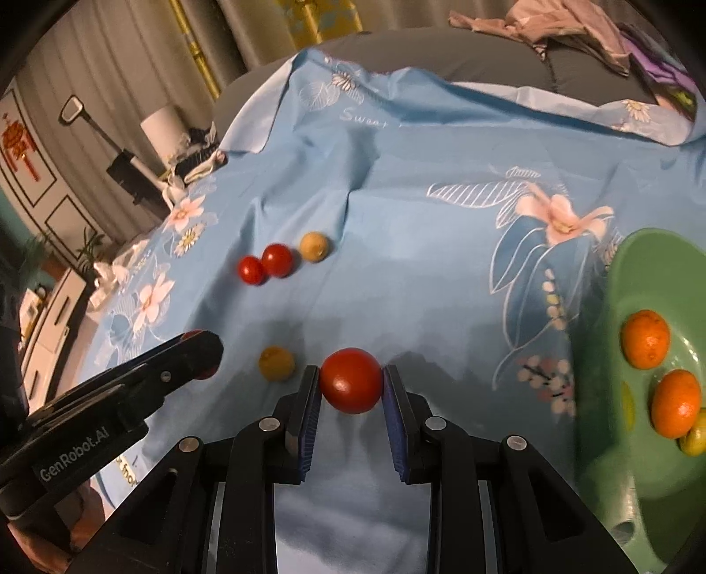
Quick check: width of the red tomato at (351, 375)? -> 2.6 cm
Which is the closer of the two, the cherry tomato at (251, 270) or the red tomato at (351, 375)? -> The red tomato
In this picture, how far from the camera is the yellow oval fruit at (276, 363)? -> 17.4 cm
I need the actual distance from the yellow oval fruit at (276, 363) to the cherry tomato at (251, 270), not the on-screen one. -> 10.8 cm
